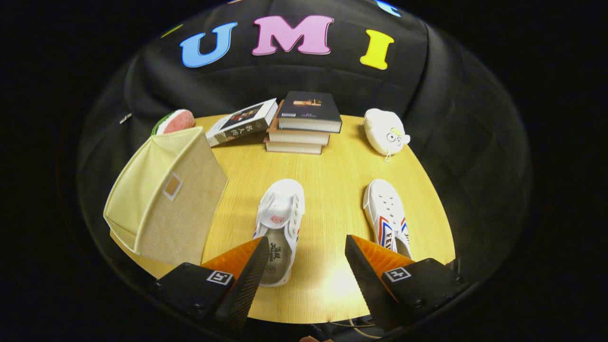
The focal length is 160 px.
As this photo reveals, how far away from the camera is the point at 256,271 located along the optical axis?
8.8cm

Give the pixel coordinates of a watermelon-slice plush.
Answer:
[174,121]

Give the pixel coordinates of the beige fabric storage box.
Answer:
(166,199)

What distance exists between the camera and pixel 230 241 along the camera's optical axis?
265 mm

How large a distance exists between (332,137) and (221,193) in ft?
1.324

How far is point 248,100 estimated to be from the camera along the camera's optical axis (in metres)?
0.693

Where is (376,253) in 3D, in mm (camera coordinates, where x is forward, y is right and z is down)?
(94, 55, 73)

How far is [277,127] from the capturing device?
0.414 metres

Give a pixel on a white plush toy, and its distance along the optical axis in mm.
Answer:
[385, 130], 418 mm

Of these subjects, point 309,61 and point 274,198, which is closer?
point 274,198

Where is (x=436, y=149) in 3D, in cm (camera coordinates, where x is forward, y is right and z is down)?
(67.6, 78.7, -15.8)

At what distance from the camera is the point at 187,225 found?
0.202 m

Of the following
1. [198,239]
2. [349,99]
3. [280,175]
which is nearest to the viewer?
[198,239]

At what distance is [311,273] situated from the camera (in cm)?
22.5

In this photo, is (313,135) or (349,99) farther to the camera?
(349,99)

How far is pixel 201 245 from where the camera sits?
23.1cm

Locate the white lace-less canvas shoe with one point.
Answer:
(279, 227)

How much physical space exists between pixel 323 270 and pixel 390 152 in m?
0.424

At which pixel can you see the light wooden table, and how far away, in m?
(332, 171), 0.409 m

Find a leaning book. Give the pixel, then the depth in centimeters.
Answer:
[241, 122], 40.6 centimeters

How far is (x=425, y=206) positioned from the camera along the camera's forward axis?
1.017 feet

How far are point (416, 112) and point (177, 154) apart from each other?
45.32 inches

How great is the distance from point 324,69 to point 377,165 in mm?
578
